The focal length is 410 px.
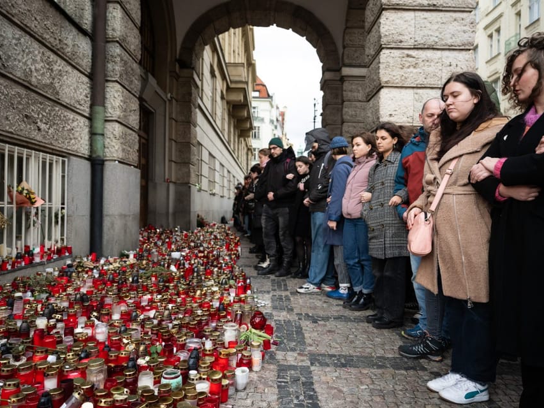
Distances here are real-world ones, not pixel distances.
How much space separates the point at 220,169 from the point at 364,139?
58.7 feet

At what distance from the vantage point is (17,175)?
4.93 metres

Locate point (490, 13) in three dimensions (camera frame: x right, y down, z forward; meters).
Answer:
(14.03, -12.20, 26.06)

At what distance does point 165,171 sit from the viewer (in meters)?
11.4

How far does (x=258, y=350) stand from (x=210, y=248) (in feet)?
16.9

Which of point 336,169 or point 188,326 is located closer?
point 188,326

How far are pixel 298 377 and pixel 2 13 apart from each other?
458cm

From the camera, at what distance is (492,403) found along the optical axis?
2.47m

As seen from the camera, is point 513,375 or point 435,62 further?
point 435,62

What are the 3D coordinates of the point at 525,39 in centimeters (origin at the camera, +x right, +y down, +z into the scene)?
(138, -90, 221)

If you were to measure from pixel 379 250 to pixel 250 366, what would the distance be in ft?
5.49

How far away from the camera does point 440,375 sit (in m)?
2.90

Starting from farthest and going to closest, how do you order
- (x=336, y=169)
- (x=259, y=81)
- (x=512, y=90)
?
1. (x=259, y=81)
2. (x=336, y=169)
3. (x=512, y=90)

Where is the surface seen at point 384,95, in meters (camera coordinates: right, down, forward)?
(1.50, -1.44, 5.46)

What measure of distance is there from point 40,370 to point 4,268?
106 inches

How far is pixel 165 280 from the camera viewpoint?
4.99m

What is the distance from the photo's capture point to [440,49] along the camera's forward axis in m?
5.49

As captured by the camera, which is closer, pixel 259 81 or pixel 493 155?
pixel 493 155

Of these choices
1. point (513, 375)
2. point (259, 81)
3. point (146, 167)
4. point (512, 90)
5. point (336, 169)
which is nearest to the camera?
point (512, 90)

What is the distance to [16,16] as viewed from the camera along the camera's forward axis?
455cm

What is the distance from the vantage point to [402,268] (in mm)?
3841

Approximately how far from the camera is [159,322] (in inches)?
128

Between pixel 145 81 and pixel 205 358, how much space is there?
8.32 metres
